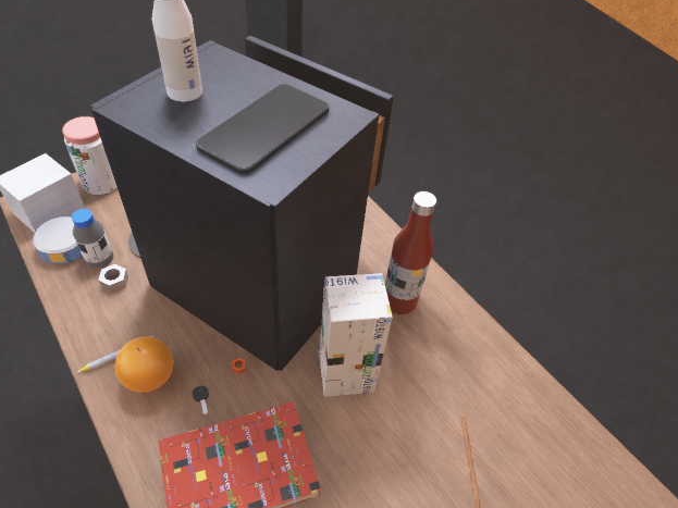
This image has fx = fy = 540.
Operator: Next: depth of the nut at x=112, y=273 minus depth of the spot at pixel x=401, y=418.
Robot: Around 12.4 centimetres
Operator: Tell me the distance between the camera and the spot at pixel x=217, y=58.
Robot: Around 72.1 centimetres
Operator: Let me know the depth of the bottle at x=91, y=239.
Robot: Around 85.6 centimetres
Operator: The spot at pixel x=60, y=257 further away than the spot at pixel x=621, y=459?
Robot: Yes
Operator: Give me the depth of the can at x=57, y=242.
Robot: Around 89.2 centimetres
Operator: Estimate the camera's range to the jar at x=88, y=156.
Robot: Around 94.4 centimetres
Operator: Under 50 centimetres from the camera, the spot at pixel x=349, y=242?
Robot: No
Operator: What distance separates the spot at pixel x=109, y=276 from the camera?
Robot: Around 88.9 centimetres
